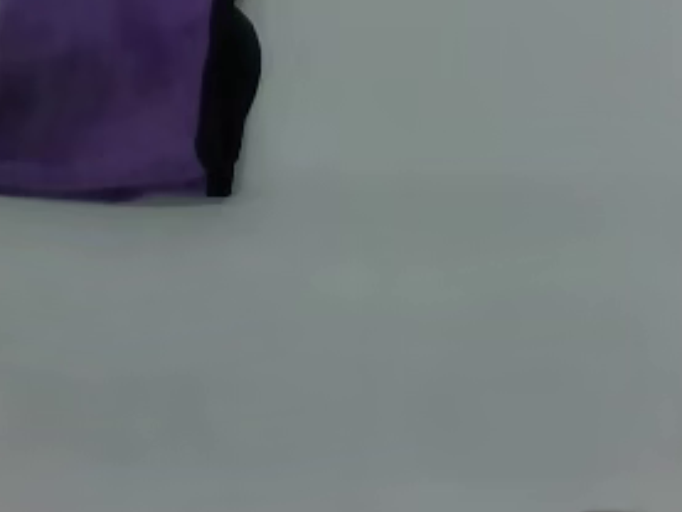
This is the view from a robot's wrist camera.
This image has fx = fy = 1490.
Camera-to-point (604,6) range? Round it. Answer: Looks like 0.60 metres.
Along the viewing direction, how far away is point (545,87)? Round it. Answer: The depth is 0.58 metres.
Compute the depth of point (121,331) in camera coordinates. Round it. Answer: Maybe 0.54 metres.
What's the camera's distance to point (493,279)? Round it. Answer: Estimated at 0.55 metres.
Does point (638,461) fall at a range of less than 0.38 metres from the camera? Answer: nope
